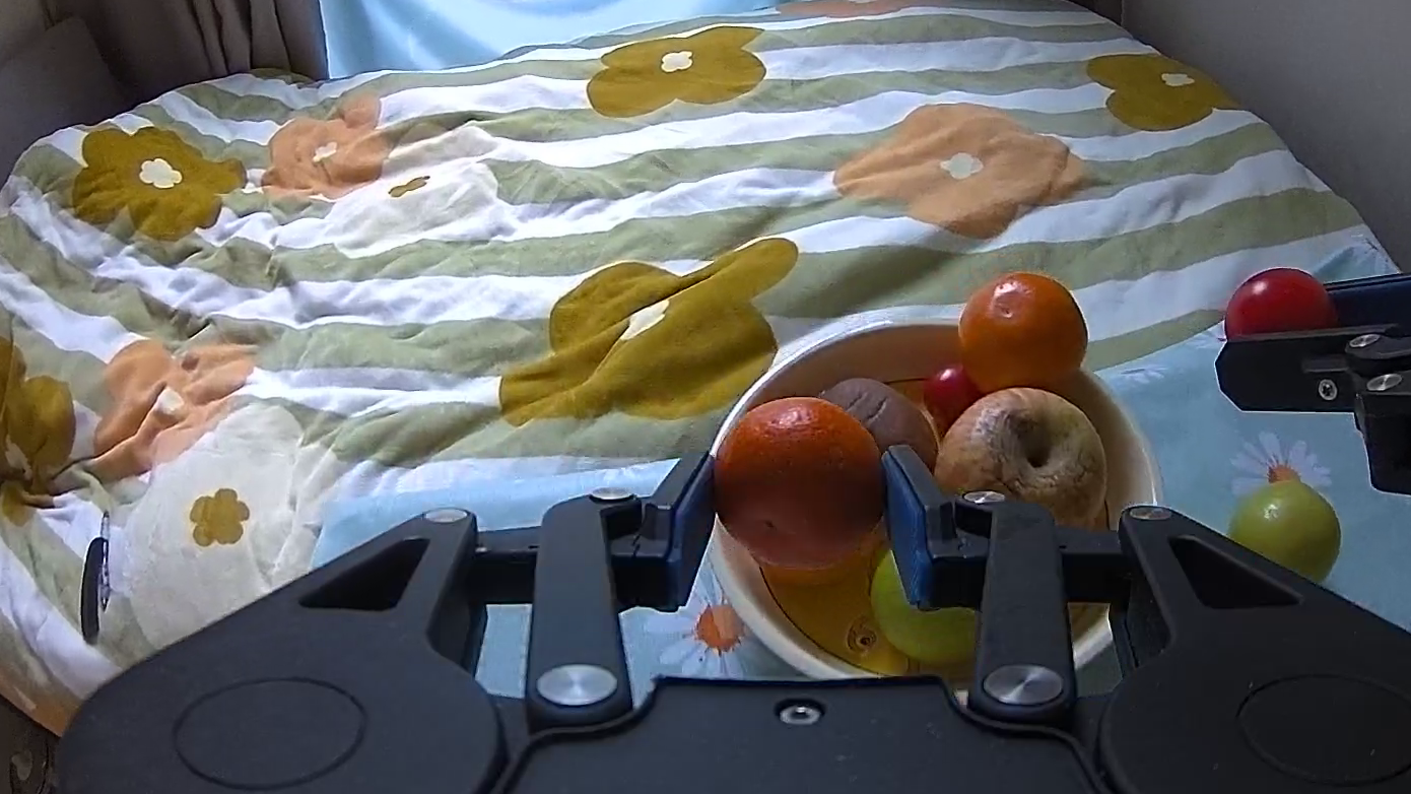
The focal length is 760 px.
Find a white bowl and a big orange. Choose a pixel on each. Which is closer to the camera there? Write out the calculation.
White bowl: at (888, 354), depth ≈ 38.4 cm
Big orange: at (798, 469), depth ≈ 13.4 cm
Comparison: 13.4 < 38.4
Closer to the camera: big orange
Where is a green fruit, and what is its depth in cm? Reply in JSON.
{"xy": [1288, 524], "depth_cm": 26.2}
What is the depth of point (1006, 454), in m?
0.28
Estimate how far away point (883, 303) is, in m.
0.71
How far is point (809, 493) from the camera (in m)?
0.13
